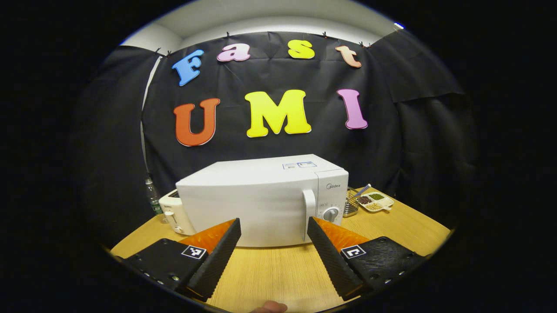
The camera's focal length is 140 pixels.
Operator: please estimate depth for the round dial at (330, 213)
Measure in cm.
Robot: 28.8 cm
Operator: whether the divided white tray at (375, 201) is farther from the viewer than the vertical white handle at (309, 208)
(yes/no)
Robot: yes
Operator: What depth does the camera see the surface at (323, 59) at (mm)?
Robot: 703 mm
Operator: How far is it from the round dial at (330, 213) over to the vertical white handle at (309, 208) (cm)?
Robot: 8.1 cm
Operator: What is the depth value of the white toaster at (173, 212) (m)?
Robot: 0.314 m
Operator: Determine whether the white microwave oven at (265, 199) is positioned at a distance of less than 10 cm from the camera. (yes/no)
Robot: no
